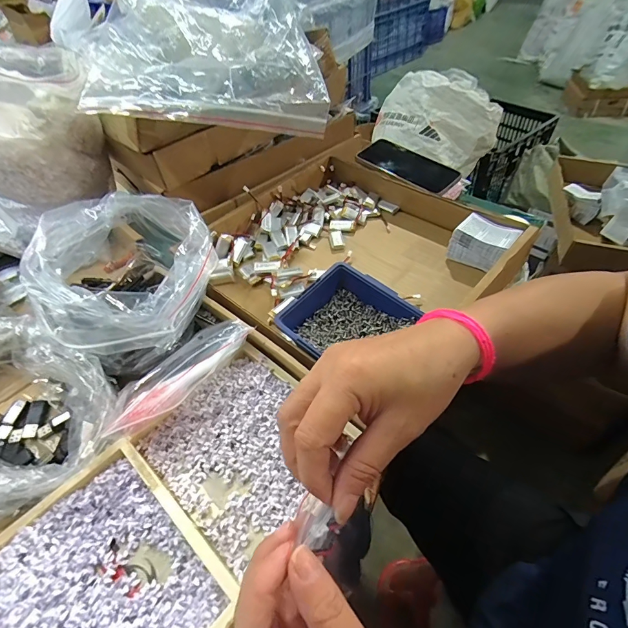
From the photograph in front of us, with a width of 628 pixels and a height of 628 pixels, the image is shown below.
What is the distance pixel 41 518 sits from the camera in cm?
32.9

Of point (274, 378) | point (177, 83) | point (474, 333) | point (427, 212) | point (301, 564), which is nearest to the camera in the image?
point (301, 564)

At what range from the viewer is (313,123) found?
489mm

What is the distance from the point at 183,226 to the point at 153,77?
0.181m

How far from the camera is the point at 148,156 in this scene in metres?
0.506

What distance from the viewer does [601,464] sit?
1.083 metres

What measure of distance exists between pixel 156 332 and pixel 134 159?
314mm

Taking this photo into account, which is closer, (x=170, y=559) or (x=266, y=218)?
(x=170, y=559)

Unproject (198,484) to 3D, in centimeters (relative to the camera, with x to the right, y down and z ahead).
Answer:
(-10.9, 16.1, 35.3)

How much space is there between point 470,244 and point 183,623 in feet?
1.629

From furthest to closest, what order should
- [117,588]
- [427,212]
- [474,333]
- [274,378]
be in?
[427,212] → [274,378] → [117,588] → [474,333]

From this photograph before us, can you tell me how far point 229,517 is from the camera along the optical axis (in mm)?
331

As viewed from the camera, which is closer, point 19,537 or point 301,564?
point 301,564

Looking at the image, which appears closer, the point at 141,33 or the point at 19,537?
the point at 19,537

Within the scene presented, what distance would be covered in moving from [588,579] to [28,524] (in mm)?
426

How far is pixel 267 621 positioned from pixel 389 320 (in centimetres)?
31.9

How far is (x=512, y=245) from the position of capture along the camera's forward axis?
46.6 centimetres

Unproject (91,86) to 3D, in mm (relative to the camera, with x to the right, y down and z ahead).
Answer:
(-278, -284, 468)

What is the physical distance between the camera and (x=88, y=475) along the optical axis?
0.352m

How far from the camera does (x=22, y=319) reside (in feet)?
1.205

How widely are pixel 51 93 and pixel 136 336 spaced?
385 millimetres

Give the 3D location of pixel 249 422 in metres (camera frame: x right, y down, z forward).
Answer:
(-0.066, 0.111, 0.382)

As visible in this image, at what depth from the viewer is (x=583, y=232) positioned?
745 millimetres
